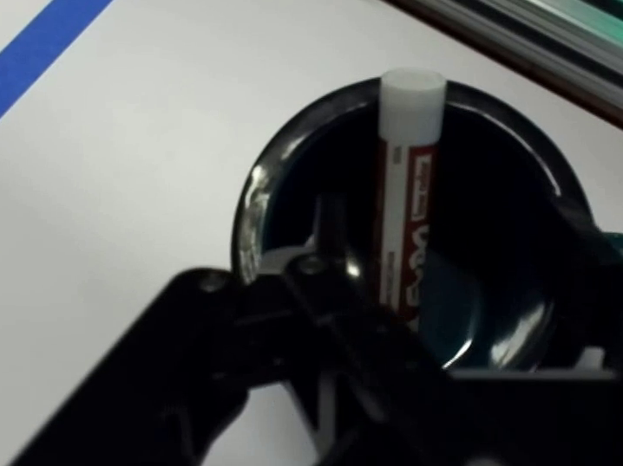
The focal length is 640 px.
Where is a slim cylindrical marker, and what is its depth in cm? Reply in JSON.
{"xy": [411, 87], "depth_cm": 17.7}
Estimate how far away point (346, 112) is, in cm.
19.3
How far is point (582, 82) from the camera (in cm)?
29.4
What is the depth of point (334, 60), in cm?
30.3
